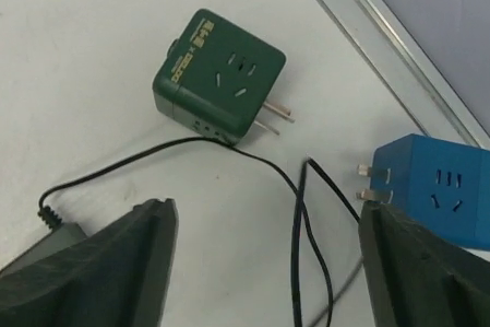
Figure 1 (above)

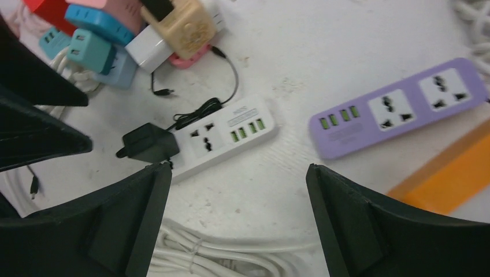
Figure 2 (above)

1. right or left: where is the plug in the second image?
left
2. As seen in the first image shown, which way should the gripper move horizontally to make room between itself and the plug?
left
